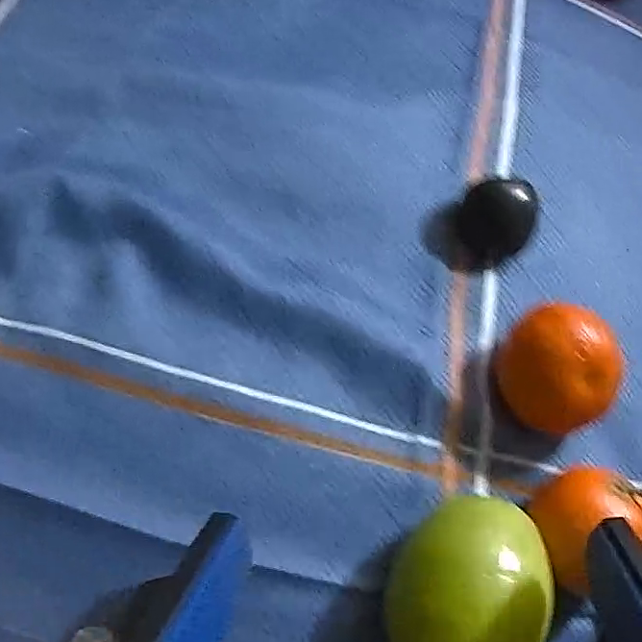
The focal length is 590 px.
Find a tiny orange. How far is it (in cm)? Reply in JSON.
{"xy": [558, 367], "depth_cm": 15.1}
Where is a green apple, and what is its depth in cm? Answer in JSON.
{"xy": [468, 588], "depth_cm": 12.1}
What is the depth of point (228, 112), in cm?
16.8
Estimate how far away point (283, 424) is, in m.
0.15
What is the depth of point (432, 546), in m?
0.13
